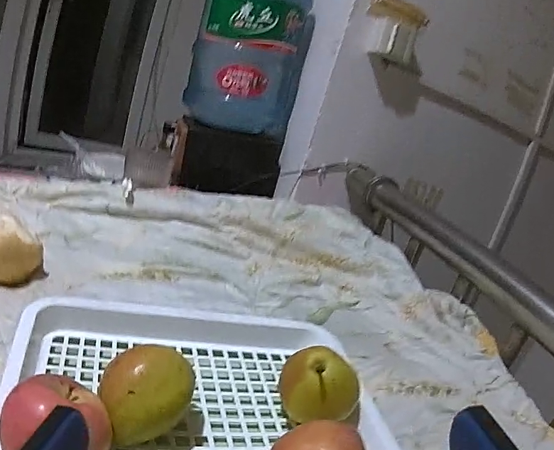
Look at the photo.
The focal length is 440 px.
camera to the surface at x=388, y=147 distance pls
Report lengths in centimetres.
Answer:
99.2
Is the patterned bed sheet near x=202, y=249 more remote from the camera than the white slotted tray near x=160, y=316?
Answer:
Yes
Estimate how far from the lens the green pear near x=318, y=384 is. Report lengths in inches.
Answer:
12.7
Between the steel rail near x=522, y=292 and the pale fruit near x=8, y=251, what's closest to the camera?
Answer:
pale fruit
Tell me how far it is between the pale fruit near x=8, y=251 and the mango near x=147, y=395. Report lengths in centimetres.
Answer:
26.2
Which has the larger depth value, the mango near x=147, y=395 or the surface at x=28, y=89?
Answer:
surface at x=28, y=89
